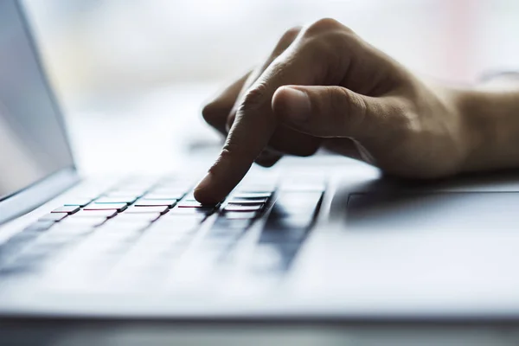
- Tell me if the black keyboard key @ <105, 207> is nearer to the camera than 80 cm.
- yes
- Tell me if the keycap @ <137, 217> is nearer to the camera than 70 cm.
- yes
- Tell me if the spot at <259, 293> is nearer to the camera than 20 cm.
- no
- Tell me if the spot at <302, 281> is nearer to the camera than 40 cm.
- yes
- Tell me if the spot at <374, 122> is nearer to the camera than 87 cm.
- yes
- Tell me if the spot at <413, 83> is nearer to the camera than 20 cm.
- no
